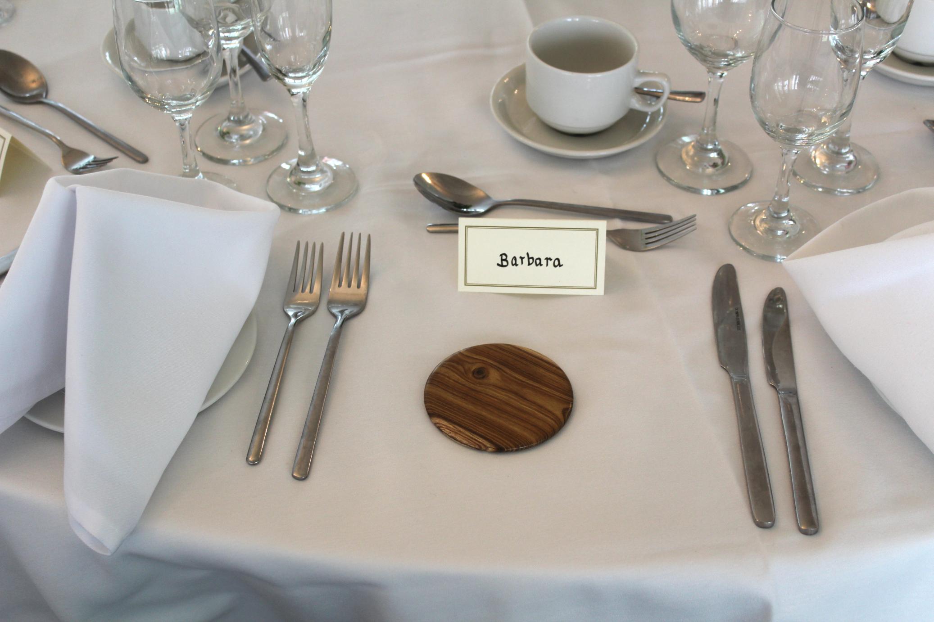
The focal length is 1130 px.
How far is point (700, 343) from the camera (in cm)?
72.2
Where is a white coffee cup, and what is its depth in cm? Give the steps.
Pixel: (587, 74)
Edges: (527, 59), (667, 94)
Apparent size = √((667 - 527)² + (94 - 59)²) = 144 px
Physical size ≈ 11.0 cm
Distance = focal length · physical size / apparent size = 1130 · 11.0 / 144 = 86.3 cm
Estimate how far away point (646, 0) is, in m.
1.061
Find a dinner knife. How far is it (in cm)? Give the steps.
Pixel: (742, 390)
Edges: (720, 267), (765, 527)
Apparent size = √((765 - 720)² + (527 - 267)²) = 264 px
Physical size ≈ 16.2 cm
Distance = focal length · physical size / apparent size = 1130 · 16.2 / 264 = 69.3 cm
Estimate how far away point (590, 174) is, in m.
0.864
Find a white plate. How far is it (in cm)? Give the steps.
Pixel: (216, 392)
Edges: (27, 418), (251, 355)
Apparent size = √((251 - 27)² + (418 - 355)²) = 233 px
Physical size ≈ 14.2 cm
Distance = focal length · physical size / apparent size = 1130 · 14.2 / 233 = 68.9 cm
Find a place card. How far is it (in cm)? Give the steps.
Pixel: (531, 255)
Edges: (458, 255), (605, 257)
Apparent size = √((605 - 458)² + (257 - 255)²) = 147 px
Physical size ≈ 9.7 cm
Distance = focal length · physical size / apparent size = 1130 · 9.7 / 147 = 74.6 cm
